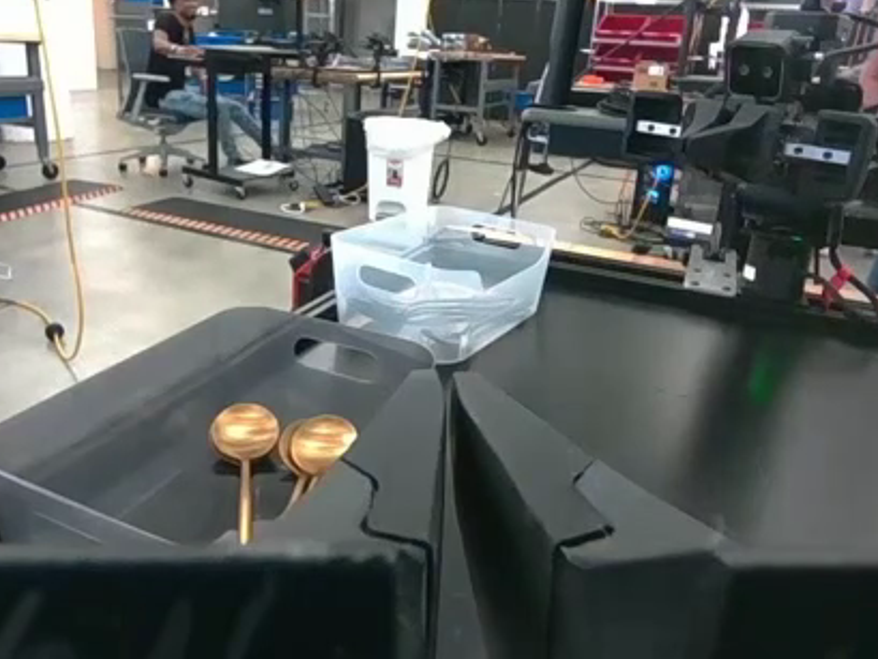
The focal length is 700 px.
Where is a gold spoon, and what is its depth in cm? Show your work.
Position in the image: (323, 436)
Opposite edges: (296, 465), (342, 419)
Size in pixels = sqrt((342 - 296)^2 + (465 - 419)^2) = 65 px
Real size: about 3.6 cm
Depth = focal length * real size / size in pixels = 700 * 3.6 / 65 = 38.8 cm
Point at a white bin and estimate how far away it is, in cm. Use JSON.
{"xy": [404, 286], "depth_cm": 54.7}
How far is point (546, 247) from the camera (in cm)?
65.0
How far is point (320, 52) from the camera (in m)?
4.812
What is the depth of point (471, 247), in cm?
70.7
